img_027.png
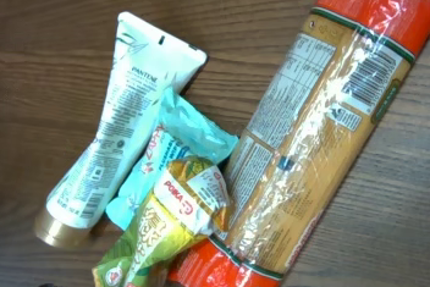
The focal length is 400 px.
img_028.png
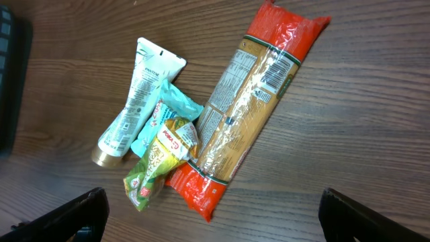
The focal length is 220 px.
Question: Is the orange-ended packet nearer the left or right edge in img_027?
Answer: right

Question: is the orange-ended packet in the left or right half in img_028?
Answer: right

